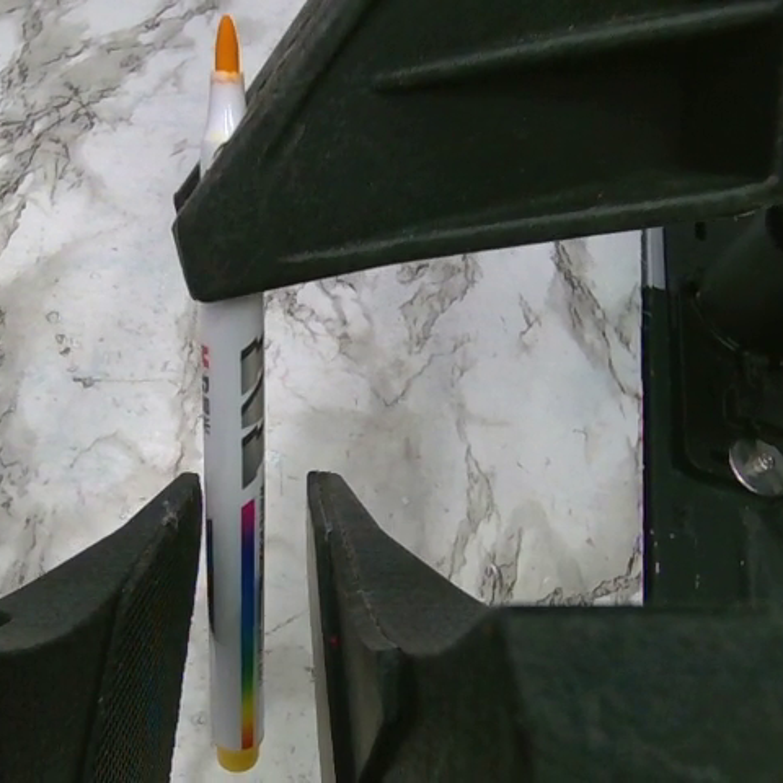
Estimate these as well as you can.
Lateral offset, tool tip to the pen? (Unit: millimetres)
left 1 millimeter
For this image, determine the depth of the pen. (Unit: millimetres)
105 millimeters
